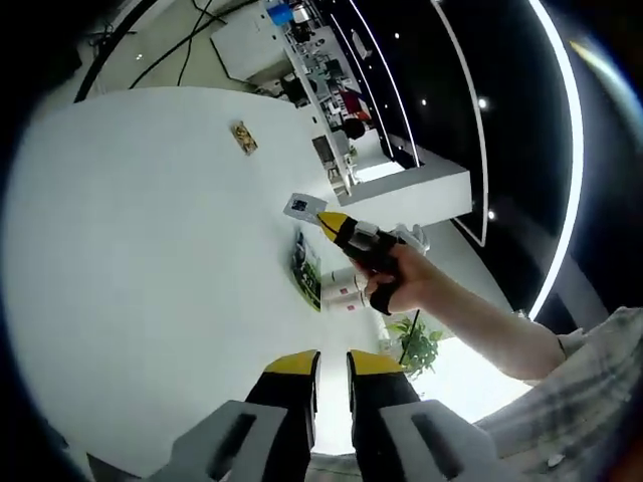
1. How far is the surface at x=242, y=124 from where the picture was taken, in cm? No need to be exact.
30 centimetres
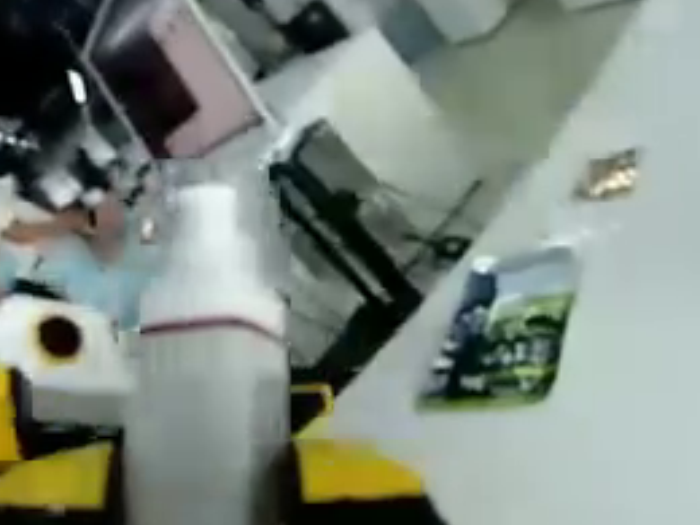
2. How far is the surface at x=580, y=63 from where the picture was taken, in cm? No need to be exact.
229 centimetres
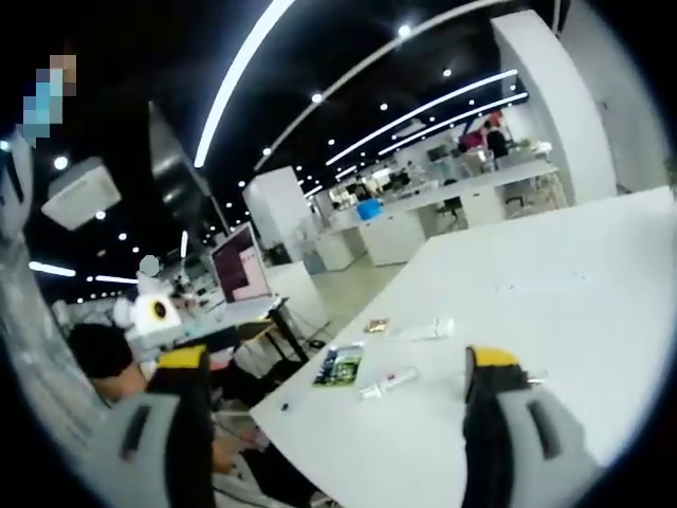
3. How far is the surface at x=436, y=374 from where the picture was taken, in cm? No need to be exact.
35 centimetres
